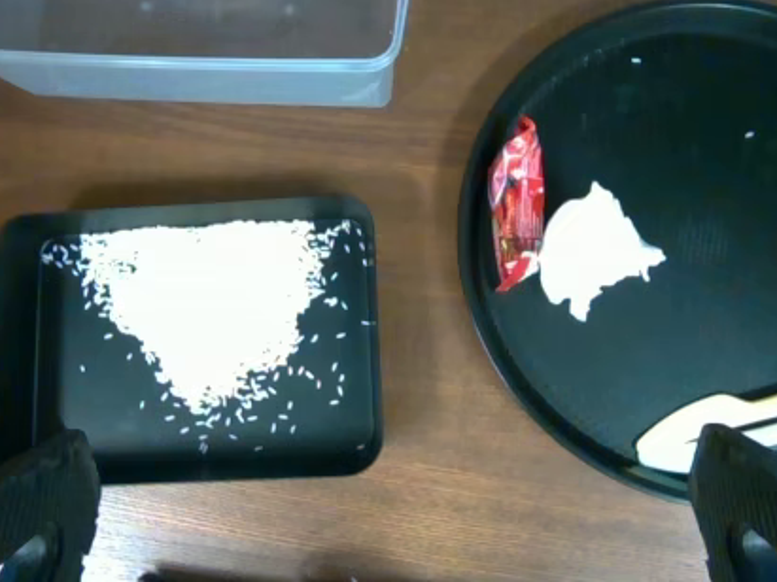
Taken left-right from the claw, the red snack wrapper is located 81 millimetres to the right.
Taken left-right from the claw, the black tray at x=67, y=382 is located 241 millimetres to the left.
Projected onto the approach axis, the distance from the fingertips to the black tray at x=67, y=382 comes to 281 millimetres.
Counting only the direction the gripper points, the red snack wrapper is ahead of the jaw tips by 330 millimetres.
